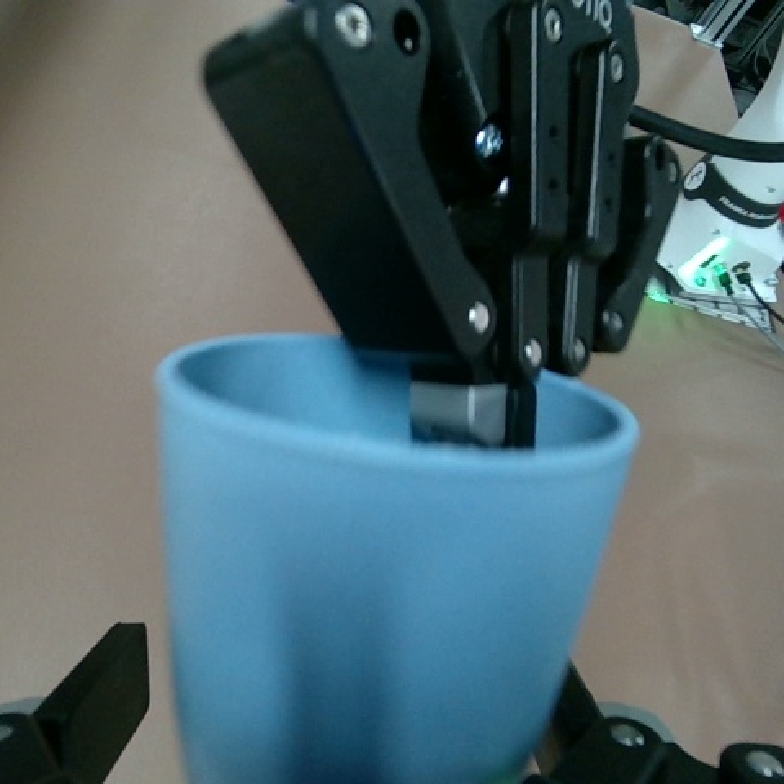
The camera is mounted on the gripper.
sideways move to the light-blue cup located at <379, 592>: 1.1 centimeters to the right
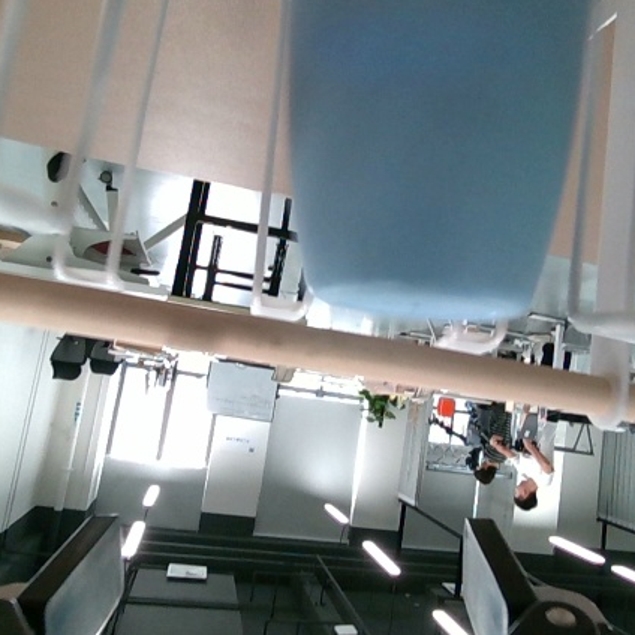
sideways move to the light-blue cup located at <436, 54>: 3.4 centimeters to the right
